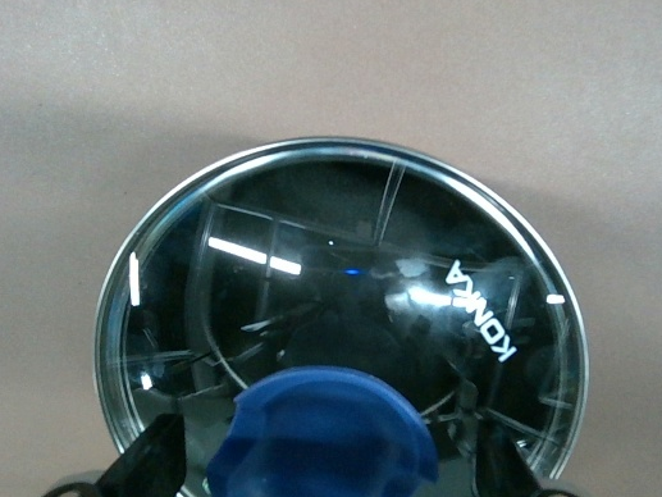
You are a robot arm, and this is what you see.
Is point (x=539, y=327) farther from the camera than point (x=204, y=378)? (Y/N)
N

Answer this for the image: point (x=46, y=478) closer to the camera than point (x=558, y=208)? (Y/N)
N

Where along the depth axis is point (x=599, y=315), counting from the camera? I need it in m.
0.242 m

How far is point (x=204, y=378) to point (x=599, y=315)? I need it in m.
0.193 m

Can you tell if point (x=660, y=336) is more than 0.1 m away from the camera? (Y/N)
Y

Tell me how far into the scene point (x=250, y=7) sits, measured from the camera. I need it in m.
0.227 m

